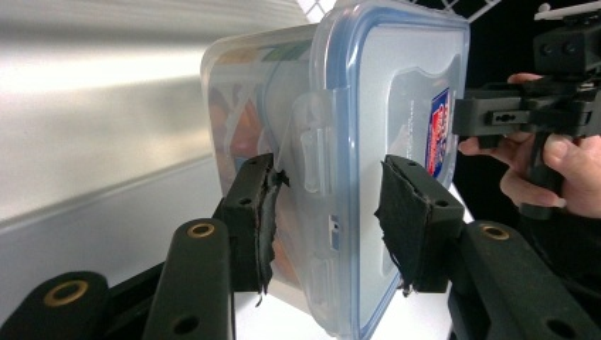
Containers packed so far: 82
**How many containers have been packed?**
82 containers

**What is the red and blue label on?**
The container's lid

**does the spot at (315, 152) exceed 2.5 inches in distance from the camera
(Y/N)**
Y

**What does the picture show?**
A black gripper's jaws are on either side of a clear lidded container beside a shiny metallic surface, while a hand holds another black device at the right.

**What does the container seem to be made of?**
It seems to be made of clear plastic.

